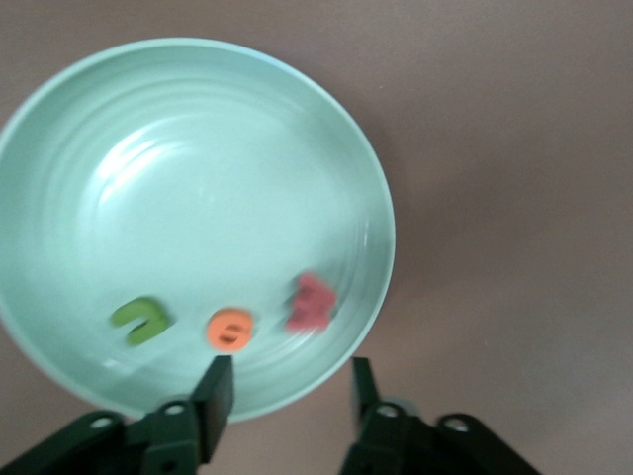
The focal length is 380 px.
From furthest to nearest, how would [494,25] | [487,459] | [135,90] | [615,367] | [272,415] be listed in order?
[615,367] → [272,415] → [494,25] → [135,90] → [487,459]

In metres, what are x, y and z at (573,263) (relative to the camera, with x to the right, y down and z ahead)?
(0.179, 0.017, 0.267)

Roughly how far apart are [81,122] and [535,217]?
0.271 metres

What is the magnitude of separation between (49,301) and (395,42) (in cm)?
23.1

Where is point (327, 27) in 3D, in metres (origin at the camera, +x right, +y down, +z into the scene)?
(0.005, -0.113, 0.202)

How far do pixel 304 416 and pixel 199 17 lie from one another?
248mm

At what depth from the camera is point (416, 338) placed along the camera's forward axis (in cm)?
26.1

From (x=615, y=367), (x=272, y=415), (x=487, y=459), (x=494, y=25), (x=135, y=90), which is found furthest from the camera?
(x=615, y=367)

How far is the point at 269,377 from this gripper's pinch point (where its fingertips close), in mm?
76

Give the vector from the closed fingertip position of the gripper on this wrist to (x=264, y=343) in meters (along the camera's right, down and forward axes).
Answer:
(-0.022, 0.004, 0.071)

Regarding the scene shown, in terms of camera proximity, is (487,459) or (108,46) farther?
(108,46)

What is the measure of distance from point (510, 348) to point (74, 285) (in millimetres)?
286

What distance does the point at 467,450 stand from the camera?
97 mm

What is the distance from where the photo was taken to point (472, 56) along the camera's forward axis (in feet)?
0.720

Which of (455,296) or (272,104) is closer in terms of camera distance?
(272,104)

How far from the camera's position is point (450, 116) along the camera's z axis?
0.226 m

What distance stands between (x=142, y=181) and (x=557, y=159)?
0.825 ft

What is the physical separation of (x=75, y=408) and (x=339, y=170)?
0.214m

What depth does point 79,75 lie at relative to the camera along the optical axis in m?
0.165

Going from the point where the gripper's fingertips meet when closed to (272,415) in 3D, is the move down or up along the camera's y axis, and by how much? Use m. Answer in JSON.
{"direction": "down", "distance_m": 0.059}

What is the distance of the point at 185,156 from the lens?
20.1 centimetres

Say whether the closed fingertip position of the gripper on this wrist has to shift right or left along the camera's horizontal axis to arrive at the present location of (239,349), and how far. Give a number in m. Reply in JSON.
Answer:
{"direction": "left", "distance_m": 0.037}

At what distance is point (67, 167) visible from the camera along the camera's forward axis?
0.188 metres

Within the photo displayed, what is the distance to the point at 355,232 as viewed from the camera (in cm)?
22.1

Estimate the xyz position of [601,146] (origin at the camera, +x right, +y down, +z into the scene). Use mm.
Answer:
(185, -60, 248)

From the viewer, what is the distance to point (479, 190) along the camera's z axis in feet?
0.790

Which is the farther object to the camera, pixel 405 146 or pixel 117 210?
pixel 405 146
